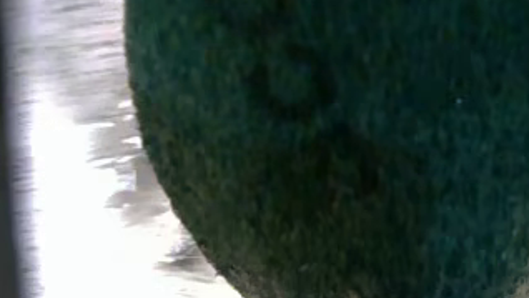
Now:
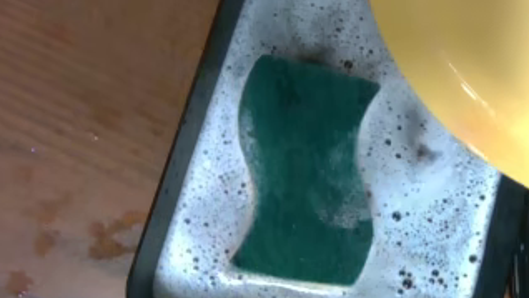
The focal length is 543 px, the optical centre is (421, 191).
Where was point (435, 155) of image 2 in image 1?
hidden
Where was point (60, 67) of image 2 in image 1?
out of view
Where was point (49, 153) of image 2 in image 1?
out of view
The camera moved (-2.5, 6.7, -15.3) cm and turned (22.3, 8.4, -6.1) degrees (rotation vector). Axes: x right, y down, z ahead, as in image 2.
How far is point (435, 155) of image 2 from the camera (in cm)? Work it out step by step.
In image 1: hidden, so can't triangulate
Depth by eye ~ 32.5 cm
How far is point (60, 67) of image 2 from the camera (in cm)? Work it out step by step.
In image 1: out of view, so can't triangulate
Depth by eye ~ 28.0 cm
